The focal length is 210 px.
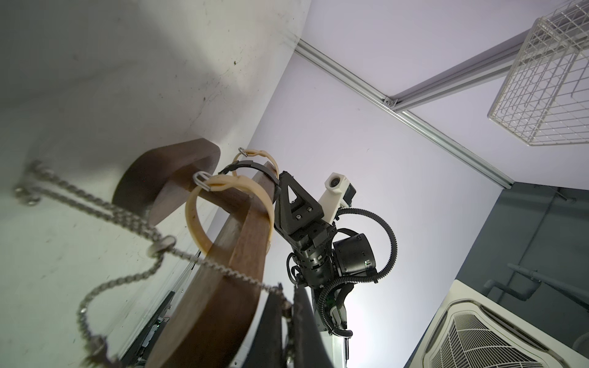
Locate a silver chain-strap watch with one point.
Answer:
[134, 220]

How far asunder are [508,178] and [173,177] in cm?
113.4

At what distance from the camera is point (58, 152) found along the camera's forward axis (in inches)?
2.86

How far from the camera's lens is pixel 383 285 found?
0.813 m

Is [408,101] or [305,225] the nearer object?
[305,225]

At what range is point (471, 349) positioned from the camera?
1.603 m

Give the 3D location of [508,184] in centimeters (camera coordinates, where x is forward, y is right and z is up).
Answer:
(80.2, 85.4, -1.2)

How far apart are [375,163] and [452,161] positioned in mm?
309

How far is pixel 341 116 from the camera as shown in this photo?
73.6 centimetres

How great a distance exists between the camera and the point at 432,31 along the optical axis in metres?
0.417

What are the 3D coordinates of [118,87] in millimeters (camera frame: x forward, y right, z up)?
(84, -70, 36)

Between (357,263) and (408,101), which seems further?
(408,101)

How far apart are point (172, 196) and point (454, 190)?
0.975 m

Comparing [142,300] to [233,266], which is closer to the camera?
[233,266]

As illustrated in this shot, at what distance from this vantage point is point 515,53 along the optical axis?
1.161 ft

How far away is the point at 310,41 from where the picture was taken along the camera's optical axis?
2.144 ft

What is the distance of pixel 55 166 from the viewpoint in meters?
0.074

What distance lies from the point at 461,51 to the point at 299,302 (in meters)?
0.575
